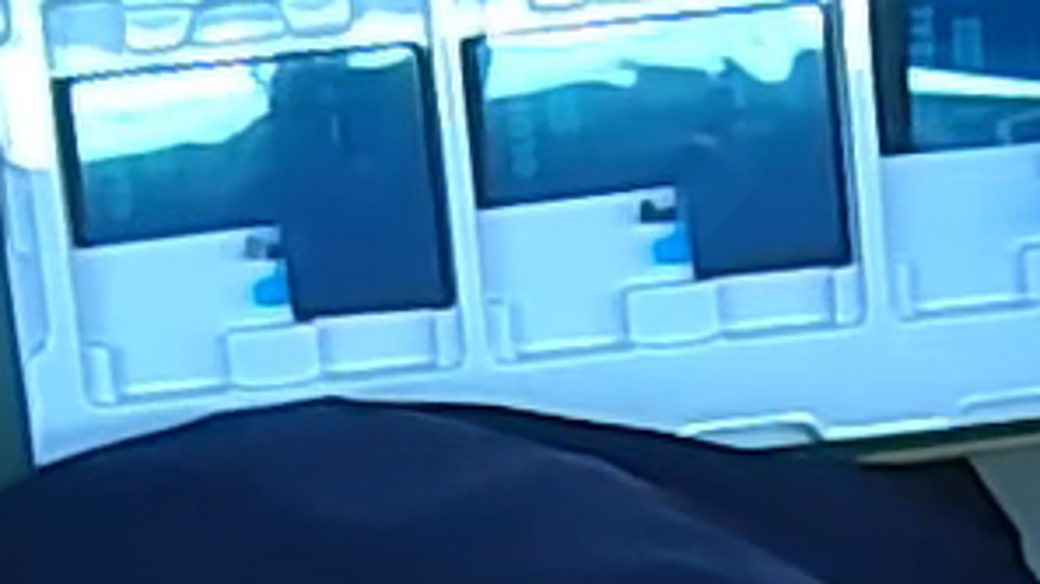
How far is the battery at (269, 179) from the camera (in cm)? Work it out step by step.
Edge pixels: (66, 188), (442, 188)
Physical size ~ 9.4 cm
Size in pixels = 442 - 66 = 376 px
Focal length ~ 2100 px
Depth = focal length * physical size / size in pixels = 2100 * 9.4 / 376 = 52.5 cm
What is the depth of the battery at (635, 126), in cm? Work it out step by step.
Edge pixels: (472, 141), (843, 141)
Physical size ~ 9.2 cm
Size in pixels = 843 - 472 = 371 px
Depth = focal length * physical size / size in pixels = 2100 * 9.2 / 371 = 52.1 cm
